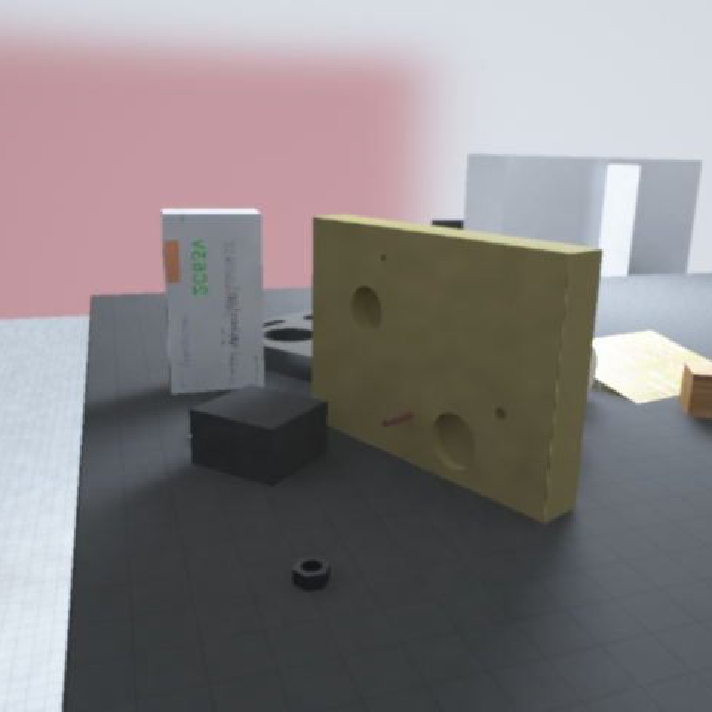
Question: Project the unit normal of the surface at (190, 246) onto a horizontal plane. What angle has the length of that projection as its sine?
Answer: 90°

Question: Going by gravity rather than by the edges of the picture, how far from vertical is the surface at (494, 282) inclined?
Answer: 0°

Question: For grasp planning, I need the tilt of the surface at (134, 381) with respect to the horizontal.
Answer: 0°

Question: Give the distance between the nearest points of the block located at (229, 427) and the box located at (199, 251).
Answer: 0.101 m

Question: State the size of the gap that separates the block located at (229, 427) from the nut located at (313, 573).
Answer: 0.098 m

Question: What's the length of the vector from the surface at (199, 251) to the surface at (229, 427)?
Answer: 0.187 m

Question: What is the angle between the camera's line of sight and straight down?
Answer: 74°

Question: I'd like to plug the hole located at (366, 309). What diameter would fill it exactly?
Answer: 0.031 m

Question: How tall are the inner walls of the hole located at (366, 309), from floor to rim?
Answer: 0.013 m

